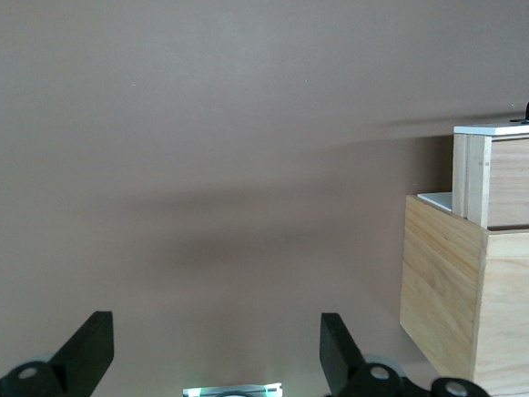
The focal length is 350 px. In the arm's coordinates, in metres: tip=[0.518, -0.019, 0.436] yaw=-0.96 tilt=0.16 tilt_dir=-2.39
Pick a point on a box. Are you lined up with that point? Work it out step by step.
Box: at (465, 277)
Going straight down, the gripper lands at: (228, 161)
Error right in the picture ≈ 0.306 m
Error up in the picture ≈ -0.130 m
Picture right, in the arm's axes = (cos(yaw), sin(yaw)) = (cos(-0.96), sin(-0.96)) = (0.574, -0.819)
Picture up, in the arm's axes = (-sin(yaw), cos(yaw)) = (0.819, 0.574)
Move = error right * picture right + error up * picture up = 0.306 * (0.574, -0.819) + (-0.130) * (0.819, 0.574) = (0.069, -0.325) m
New position = tip + move = (0.518, -0.019) + (0.069, -0.325) = (0.587, -0.344) m
Length of the move = sqrt(0.069^2 + (-0.325)^2) = 0.332 m
Lined up (within 0.02 m)? 0.332 >= 0.02, so no
